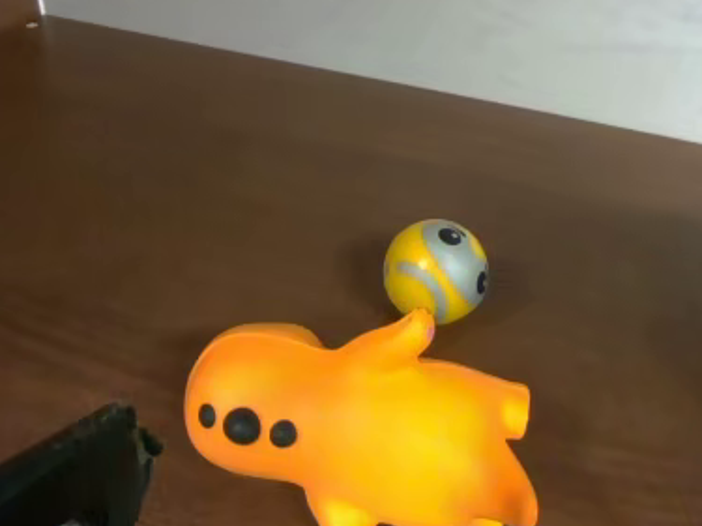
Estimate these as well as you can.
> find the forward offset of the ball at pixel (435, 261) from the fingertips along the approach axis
19.5 centimeters
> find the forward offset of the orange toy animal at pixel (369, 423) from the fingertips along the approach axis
9.0 centimeters
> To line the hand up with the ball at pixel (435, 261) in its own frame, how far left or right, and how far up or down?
Left by 0.3 centimeters, then down by 8.2 centimeters
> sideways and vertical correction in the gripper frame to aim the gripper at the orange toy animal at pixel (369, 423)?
Left by 2.5 centimeters, then down by 8.7 centimeters
